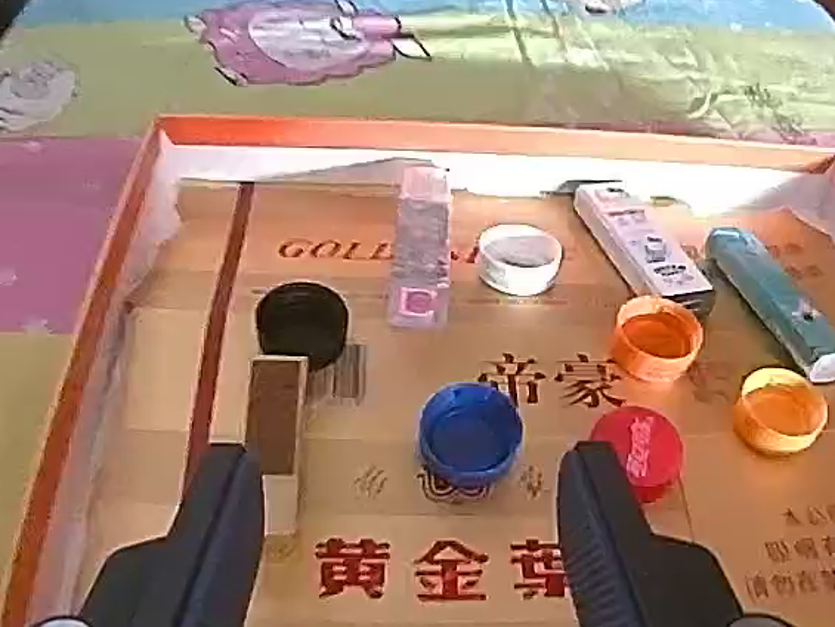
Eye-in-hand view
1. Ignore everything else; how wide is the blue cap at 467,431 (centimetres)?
3.1
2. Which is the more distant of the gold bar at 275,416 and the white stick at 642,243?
white stick
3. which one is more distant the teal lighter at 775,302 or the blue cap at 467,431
teal lighter
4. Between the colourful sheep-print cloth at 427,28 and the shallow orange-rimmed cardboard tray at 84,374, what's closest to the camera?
shallow orange-rimmed cardboard tray
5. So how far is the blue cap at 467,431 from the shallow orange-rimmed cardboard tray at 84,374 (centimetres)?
11.6
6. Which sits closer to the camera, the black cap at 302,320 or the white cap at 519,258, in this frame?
black cap
